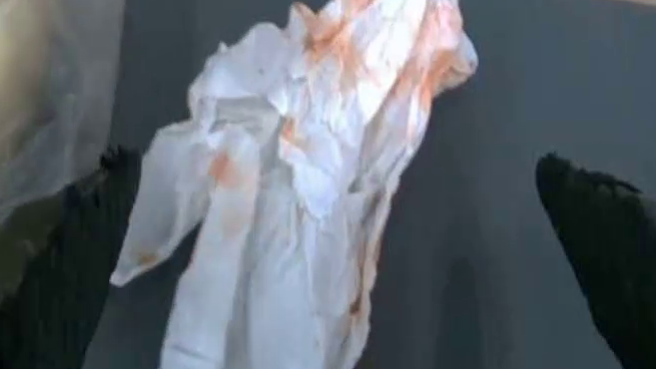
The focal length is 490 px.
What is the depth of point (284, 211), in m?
0.122
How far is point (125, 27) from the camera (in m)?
0.155
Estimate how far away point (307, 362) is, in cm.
11.2
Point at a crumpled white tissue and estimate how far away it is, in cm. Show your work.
Position in the image: (290, 249)
Opposite edges: (143, 167), (376, 260)
Span in the image = √((376 - 143)² + (260 - 167)²) = 251 px
True span ≈ 6.3 cm
Depth = focal length · true span / span in the image = 490 · 6.3 / 251 = 12.3 cm
